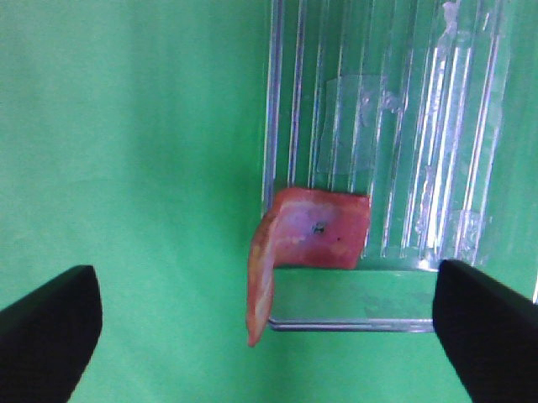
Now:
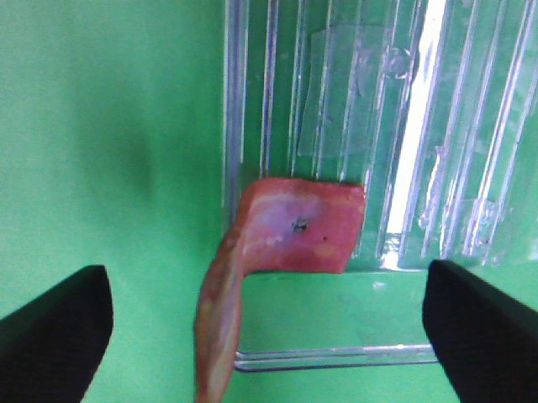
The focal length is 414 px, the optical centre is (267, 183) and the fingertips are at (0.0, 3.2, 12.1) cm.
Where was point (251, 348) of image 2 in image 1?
[281, 315]
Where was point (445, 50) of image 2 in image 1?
[428, 92]
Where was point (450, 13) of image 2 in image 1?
[429, 65]
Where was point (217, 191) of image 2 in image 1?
[255, 199]
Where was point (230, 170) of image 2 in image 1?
[265, 183]
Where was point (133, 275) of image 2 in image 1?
[187, 267]
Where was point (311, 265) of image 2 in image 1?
[328, 261]
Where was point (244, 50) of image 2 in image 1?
[277, 92]
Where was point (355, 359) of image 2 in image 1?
[362, 326]
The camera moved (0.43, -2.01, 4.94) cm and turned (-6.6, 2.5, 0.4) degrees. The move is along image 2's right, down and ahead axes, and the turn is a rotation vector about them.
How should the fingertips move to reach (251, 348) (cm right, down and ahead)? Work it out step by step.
Match in image 1: (281, 315)
Lens distortion: small
Without the rotation = (281, 315) rotated by (6.6, -2.5, -0.4) degrees = (263, 264)
Disparity in y = 264 - 348 = -84 px
Pixels from centre = 264 - 183 = 81 px
Depth = (focal length × move down - pixels from centre × move ahead) / disparity = (414 × (-2.01) - 81 × 4.94) / (-84) = (-832.14 - 400.14) / (-84) = -1232.28 / (-84) = 14.7 cm
Right of the camera = (x - centre x) × depth / focal length = (251 - 267) × 14.7 / 414 = -0.6 cm
Down from the camera = (y - centre y) × depth / focal length = (348 - 183) × 14.7 / 414 = 5.9 cm
From the fingertips = (right, down, depth) - fingertips = (-0.6, 5.9, 14.7) - (0.0, 3.2, 12.1) = (-0.6, 2.7, 2.6) cm
Between the fingers? no
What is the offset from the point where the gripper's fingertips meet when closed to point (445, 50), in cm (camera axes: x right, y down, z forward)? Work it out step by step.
Match in image 1: (428, 92)
Lens distortion: small
Without the rotation = (428, 92) rotated by (6.6, -2.5, -0.4) degrees = (412, 41)
Disparity in x = 412 - 445 = -33 px
Pixels from centre = 412 - 267 = 145 px
Depth = (focal length × move right - pixels from centre × move ahead) / disparity = (414 × 0.43 - 145 × 4.94) / (-33) = (178.02 - 716.3) / (-33) = -538.28 / (-33) = 16.3 cm
Right of the camera = (x - centre x) × depth / focal length = (445 - 267) × 16.3 / 414 = 7.0 cm
Down from the camera = (y - centre y) × depth / focal length = (50 - 183) × 16.3 / 414 = -5.2 cm
From the fingertips = (right, down, depth) - fingertips = (7.0, -5.2, 16.3) - (0.0, 3.2, 12.1) = (7.0, -8.4, 4.2) cm
Between the fingers? no
